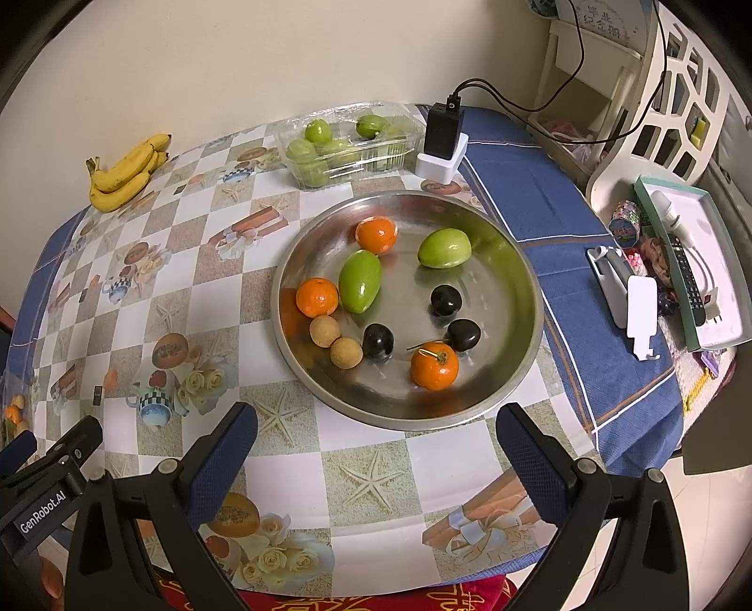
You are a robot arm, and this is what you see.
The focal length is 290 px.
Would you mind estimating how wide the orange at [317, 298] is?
3.6 cm.

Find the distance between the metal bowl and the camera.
26.0 cm.

